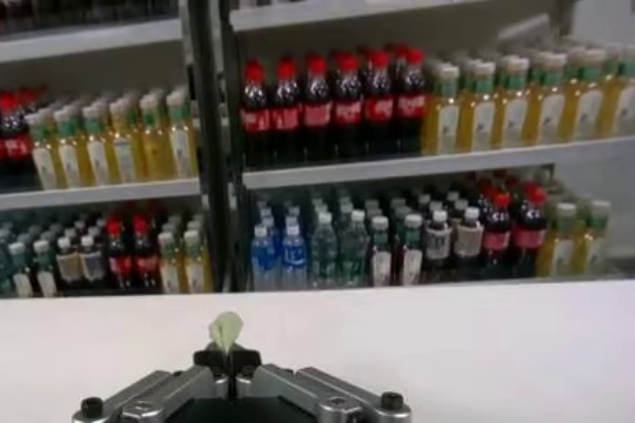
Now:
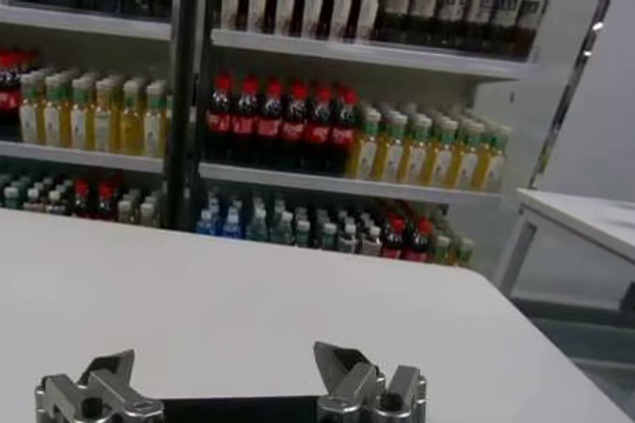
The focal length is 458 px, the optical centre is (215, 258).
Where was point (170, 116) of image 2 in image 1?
[198, 126]
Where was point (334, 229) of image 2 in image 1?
[418, 220]
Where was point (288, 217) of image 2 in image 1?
[359, 216]
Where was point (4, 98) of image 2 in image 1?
[14, 145]
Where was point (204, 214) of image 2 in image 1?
[258, 231]
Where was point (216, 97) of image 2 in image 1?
[249, 91]
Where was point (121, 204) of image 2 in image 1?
[162, 237]
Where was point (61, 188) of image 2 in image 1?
[93, 230]
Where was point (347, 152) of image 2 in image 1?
[422, 123]
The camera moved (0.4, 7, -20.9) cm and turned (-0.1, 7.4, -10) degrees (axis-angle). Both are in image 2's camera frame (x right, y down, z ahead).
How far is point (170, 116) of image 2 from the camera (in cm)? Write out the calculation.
Same point in image 1: (198, 126)
Lens distortion: small
With the camera's turn undone = (198, 126) rotated by (0.1, -7.4, 10) degrees = (162, 118)
Disparity in x = 162 − 170 = -8 px, too small to triangulate
Depth by eye ≈ 119.9 cm
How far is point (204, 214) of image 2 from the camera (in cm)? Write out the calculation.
Same point in image 1: (258, 231)
Lens distortion: small
With the camera's turn undone = (258, 231) rotated by (0.1, -7.4, 10) degrees = (203, 233)
Disparity in y = 233 − 214 = 19 px
Pixels from centre = 233 − 258 = -25 px
Depth = (focal length × move down − pixels from centre × move ahead) ÷ disparity = (458 × 7 − (-25) × (-20.9)) ÷ 19 = (3206 − 522.5) ÷ 19 = 2683.5 ÷ 19 = 141.2 cm
